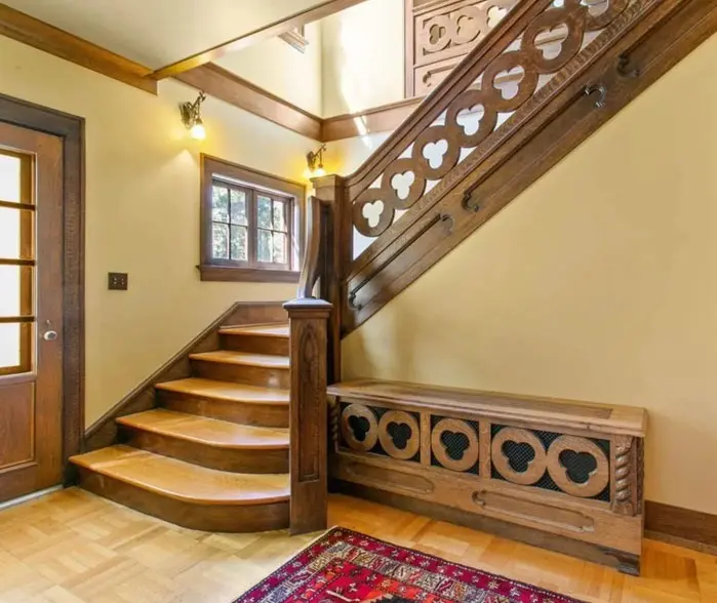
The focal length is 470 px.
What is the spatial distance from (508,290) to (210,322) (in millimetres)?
2434

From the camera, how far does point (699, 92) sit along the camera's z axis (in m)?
2.04

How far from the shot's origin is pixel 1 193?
8.47 feet

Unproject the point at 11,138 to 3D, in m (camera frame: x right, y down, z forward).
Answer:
(-1.92, -0.90, 2.59)

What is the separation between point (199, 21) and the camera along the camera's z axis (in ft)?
8.66

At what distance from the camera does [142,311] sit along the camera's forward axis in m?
3.29

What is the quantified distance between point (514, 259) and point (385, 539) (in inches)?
59.4

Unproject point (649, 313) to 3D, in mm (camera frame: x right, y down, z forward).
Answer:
(1323, 54, 2123)

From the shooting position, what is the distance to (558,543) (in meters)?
2.07

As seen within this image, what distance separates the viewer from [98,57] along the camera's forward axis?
2979mm

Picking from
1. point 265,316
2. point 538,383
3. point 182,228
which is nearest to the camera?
point 538,383

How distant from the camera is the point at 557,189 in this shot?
7.55 feet

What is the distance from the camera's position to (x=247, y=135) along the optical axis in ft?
13.6

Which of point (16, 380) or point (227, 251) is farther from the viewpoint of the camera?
point (227, 251)

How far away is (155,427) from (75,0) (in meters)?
2.42

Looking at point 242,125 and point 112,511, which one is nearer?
point 112,511

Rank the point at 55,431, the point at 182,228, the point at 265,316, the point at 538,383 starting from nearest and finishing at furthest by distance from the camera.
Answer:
1. the point at 538,383
2. the point at 55,431
3. the point at 182,228
4. the point at 265,316

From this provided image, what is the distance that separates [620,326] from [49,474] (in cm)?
323

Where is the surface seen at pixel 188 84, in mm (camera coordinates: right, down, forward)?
(-1310, -1669, 3596)

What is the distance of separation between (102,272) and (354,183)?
5.70 feet

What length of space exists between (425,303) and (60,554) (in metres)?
2.12

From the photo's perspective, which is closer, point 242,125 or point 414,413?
point 414,413

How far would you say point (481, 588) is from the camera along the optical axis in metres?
1.82
